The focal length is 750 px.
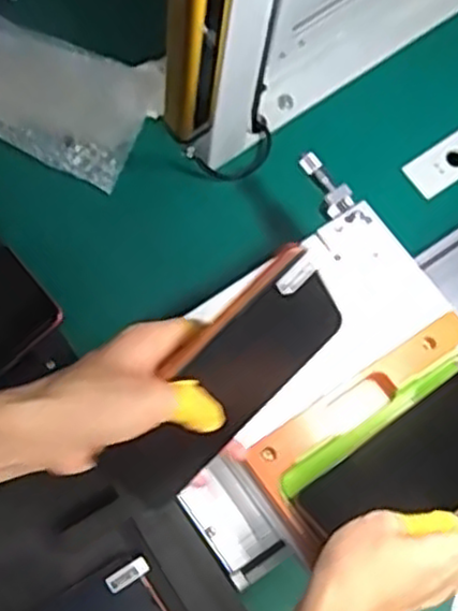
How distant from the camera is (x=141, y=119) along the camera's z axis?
716 mm

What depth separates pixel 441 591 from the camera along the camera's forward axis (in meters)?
0.42

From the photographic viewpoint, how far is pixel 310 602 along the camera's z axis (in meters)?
0.39

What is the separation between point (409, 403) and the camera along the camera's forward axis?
52.9 centimetres

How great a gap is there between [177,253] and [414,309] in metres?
0.21

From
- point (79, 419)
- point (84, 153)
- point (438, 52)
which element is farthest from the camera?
point (438, 52)

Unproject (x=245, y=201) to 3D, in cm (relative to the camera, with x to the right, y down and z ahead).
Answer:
(1.2, -8.9, 70.0)

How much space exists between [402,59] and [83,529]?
53.3 cm

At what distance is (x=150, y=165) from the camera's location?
709 millimetres

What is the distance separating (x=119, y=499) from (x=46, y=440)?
144mm

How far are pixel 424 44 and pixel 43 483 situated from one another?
0.55 metres

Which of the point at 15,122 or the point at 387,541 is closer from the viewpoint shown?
the point at 387,541

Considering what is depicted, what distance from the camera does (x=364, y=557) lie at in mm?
409

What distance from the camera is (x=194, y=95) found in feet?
1.77

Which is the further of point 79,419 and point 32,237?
point 32,237

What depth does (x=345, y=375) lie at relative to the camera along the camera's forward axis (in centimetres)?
53.7

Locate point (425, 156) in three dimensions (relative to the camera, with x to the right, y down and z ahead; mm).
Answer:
(175, -130, 742)

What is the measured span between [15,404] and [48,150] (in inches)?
14.99

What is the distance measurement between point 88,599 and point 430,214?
0.46 metres

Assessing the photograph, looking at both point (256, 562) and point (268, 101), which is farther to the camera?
point (268, 101)

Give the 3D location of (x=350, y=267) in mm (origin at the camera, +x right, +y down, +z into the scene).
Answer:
(87, -24, 578)

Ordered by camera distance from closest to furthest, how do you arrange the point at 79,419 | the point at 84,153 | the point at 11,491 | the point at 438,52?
the point at 79,419
the point at 11,491
the point at 84,153
the point at 438,52

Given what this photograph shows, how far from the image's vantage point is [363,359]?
0.54 m
